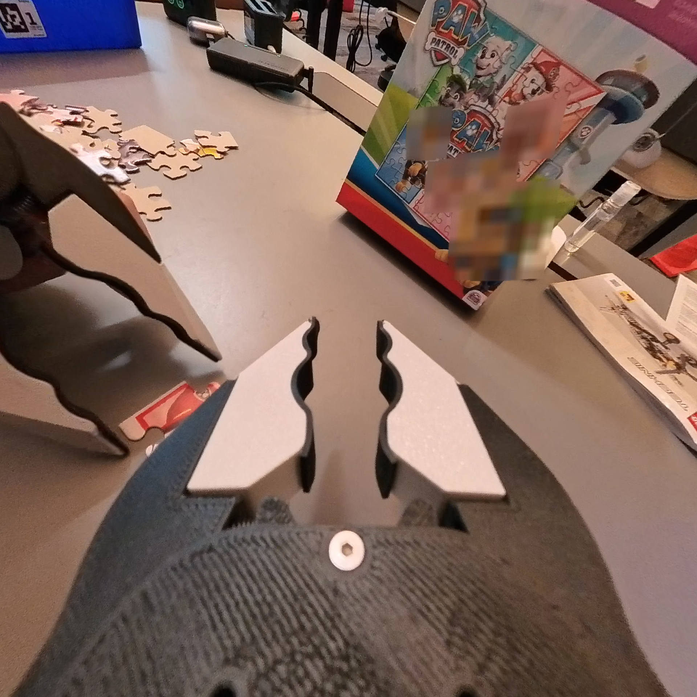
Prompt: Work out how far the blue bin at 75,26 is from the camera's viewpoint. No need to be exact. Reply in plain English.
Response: Around 35 centimetres.

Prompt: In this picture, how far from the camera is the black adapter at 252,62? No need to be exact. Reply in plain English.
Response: 41 centimetres.

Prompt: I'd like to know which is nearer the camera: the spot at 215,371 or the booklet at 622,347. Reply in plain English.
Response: That would be the spot at 215,371.

